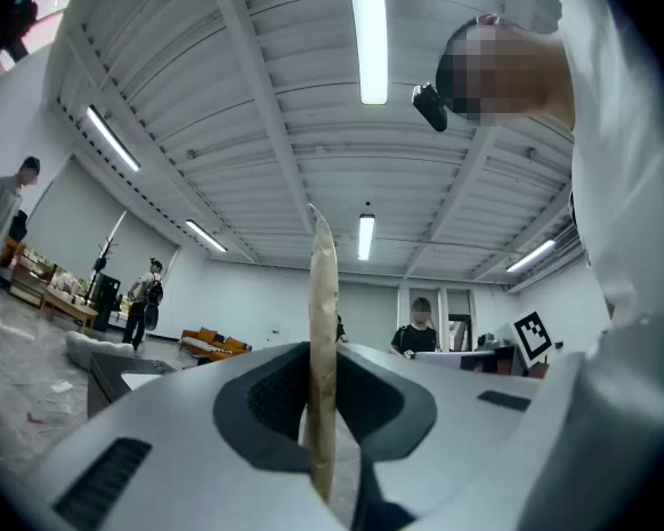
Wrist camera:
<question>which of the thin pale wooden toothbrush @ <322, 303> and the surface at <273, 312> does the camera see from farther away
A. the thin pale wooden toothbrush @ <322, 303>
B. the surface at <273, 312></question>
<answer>B</answer>
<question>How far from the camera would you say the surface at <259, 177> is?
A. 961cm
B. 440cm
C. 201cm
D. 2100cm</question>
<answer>C</answer>
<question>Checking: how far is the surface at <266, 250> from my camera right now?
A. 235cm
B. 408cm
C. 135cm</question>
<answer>B</answer>
